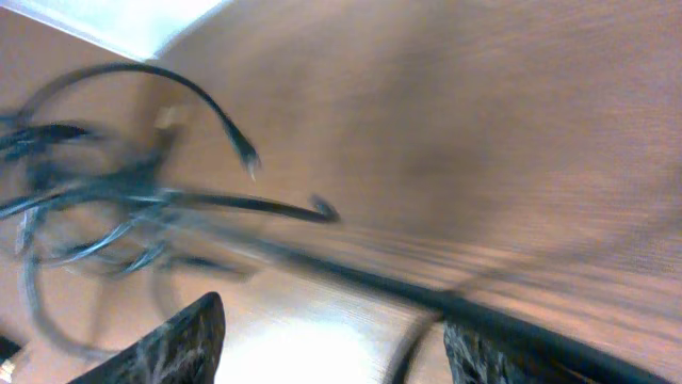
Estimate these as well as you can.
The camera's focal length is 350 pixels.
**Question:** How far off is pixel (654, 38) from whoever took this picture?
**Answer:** 187 mm

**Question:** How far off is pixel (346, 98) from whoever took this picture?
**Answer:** 353 mm

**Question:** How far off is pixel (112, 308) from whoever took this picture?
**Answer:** 781 mm

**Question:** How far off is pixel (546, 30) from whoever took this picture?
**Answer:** 227 mm

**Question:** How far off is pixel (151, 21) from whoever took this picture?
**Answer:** 728 mm

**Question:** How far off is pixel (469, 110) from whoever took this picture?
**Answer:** 256 mm

